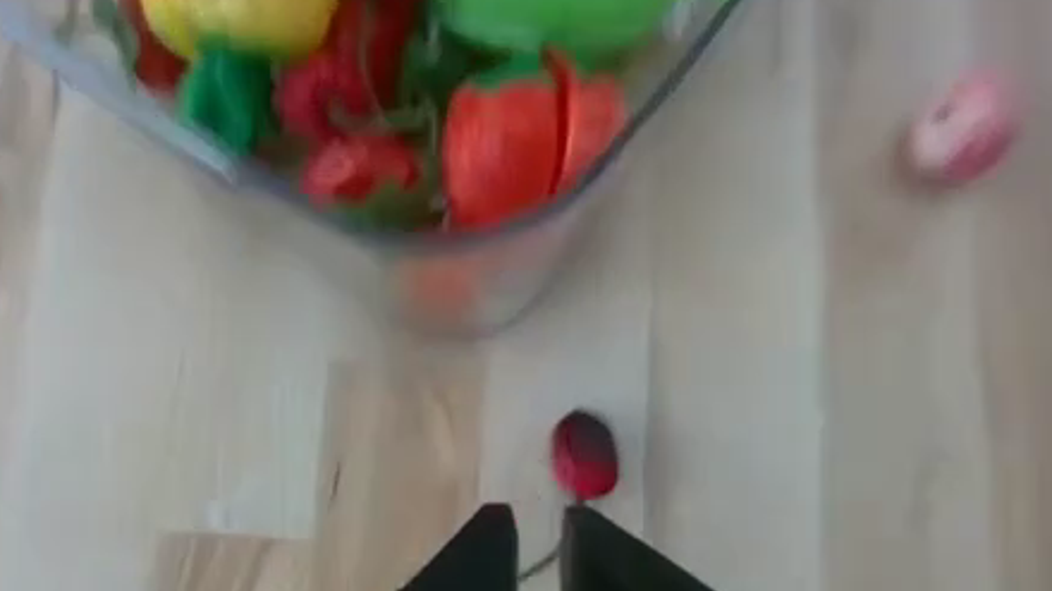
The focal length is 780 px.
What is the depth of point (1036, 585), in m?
0.20
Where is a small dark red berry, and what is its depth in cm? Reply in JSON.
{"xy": [586, 462], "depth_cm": 19.3}
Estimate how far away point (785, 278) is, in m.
0.21
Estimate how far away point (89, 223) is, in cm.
22.2
